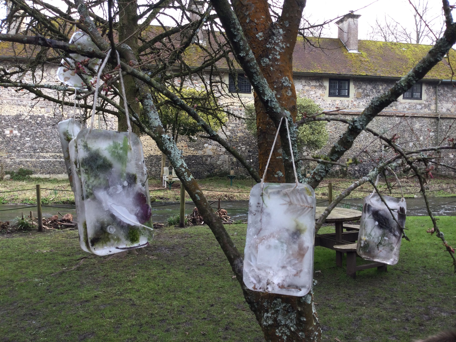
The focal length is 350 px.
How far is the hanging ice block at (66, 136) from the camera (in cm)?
181.2
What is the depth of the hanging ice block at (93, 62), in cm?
236.9
